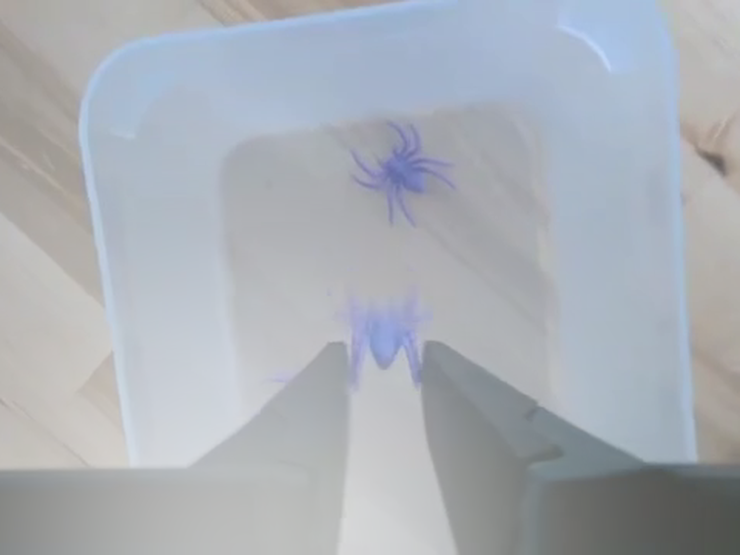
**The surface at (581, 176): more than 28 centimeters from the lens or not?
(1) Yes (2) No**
(2) No

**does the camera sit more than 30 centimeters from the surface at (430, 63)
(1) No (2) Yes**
(1) No

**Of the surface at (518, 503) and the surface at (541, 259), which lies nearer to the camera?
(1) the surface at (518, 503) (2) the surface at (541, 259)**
(1) the surface at (518, 503)

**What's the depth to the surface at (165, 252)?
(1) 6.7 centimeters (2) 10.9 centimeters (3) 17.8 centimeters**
(3) 17.8 centimeters

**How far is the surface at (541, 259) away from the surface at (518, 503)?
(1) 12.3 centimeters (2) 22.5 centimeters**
(1) 12.3 centimeters

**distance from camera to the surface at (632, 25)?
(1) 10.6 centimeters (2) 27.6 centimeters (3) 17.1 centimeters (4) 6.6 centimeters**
(1) 10.6 centimeters

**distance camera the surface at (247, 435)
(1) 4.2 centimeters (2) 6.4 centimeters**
(2) 6.4 centimeters

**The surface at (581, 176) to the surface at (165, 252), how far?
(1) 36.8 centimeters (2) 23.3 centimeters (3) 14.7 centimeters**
(3) 14.7 centimeters

